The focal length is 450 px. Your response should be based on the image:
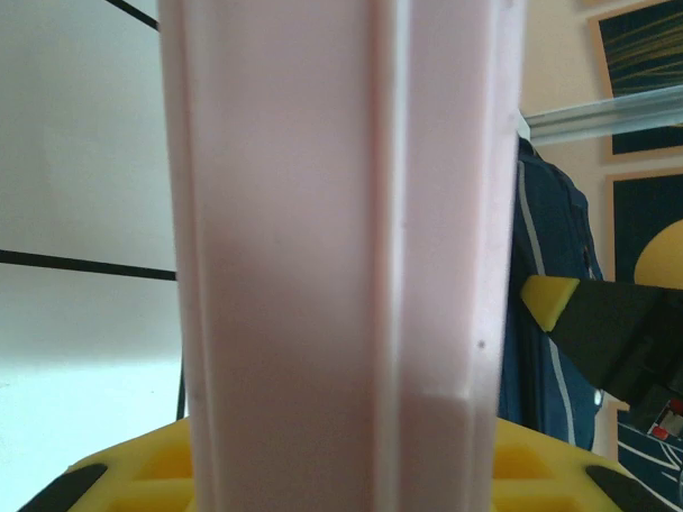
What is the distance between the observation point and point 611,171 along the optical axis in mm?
706

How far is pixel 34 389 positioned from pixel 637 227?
0.772 m

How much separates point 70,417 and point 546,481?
0.496 ft

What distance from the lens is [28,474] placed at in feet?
0.454

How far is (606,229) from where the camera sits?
699mm

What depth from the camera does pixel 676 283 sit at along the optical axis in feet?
2.097

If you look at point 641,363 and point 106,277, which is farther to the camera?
point 641,363

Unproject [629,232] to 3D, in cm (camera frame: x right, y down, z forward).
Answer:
(44.2, -3.5, 68.1)

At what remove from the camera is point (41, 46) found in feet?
0.472

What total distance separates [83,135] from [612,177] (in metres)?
0.761

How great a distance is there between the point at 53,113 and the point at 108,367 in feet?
0.296

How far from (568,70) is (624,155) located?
184mm

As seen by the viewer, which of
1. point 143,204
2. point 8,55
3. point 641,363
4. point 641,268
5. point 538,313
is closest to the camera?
point 8,55

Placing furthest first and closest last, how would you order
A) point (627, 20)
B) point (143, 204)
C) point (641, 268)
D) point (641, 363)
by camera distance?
point (641, 268) > point (627, 20) > point (641, 363) > point (143, 204)

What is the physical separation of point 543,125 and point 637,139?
5.52 inches

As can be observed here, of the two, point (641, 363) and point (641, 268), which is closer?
point (641, 363)

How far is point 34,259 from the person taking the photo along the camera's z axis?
0.141m

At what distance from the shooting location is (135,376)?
16.8cm

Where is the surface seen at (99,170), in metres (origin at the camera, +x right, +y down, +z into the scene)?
(-0.088, -0.031, 0.159)

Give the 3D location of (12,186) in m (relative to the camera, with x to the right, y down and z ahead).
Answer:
(-0.103, -0.022, 0.137)

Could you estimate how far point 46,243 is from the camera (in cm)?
14.4

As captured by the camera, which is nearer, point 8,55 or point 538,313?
point 8,55

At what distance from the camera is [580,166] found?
733 millimetres
